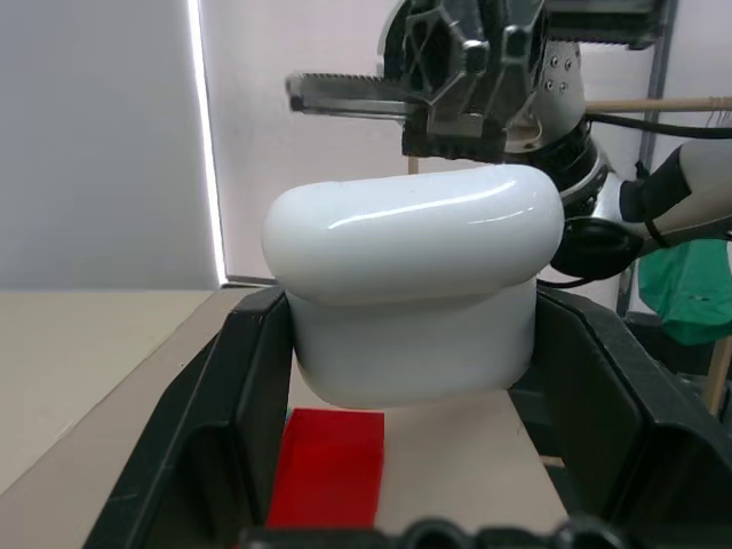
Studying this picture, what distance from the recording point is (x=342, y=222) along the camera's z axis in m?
0.07

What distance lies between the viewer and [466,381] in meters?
0.09

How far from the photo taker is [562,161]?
0.29 m

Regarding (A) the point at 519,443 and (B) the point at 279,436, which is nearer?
(B) the point at 279,436

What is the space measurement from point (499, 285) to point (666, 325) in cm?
97.7

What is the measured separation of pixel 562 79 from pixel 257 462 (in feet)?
0.83

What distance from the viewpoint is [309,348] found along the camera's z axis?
0.09 m

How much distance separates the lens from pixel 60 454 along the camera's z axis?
13.52 inches

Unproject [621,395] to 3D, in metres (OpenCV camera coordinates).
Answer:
(0.036, 0.017, 0.062)

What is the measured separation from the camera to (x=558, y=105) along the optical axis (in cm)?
25.4

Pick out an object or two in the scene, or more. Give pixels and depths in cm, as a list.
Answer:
- case [413,292]: 7.8 cm

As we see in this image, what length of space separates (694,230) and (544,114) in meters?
0.13

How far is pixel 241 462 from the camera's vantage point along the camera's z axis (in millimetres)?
63

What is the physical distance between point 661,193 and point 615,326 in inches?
10.86

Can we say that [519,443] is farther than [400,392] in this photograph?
Yes

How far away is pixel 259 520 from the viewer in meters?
0.07

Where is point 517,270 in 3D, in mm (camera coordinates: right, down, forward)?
(26, -1, 77)
